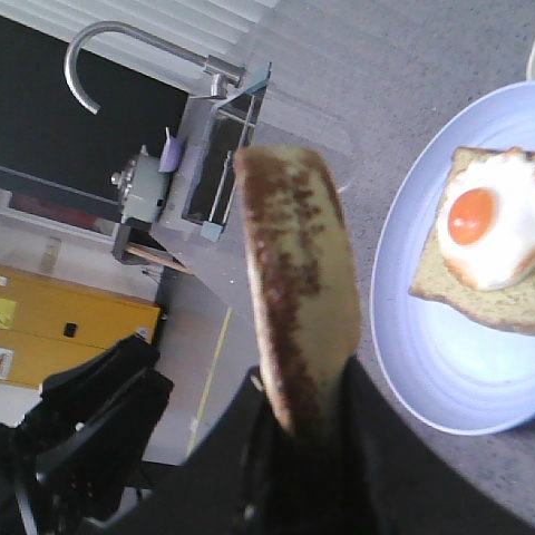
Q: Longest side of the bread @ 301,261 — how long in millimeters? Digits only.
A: 54
